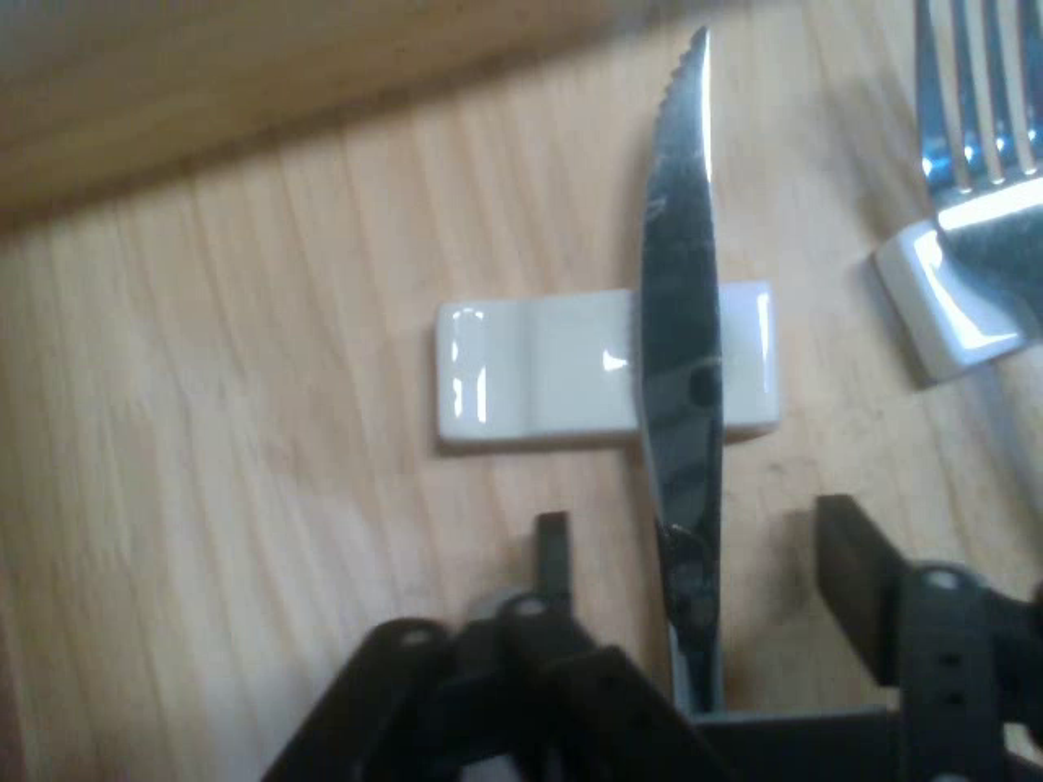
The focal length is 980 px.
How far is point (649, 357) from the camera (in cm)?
20.5
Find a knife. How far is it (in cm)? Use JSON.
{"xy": [682, 311], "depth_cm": 20.5}
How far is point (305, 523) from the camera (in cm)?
23.6
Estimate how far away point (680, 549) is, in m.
0.20
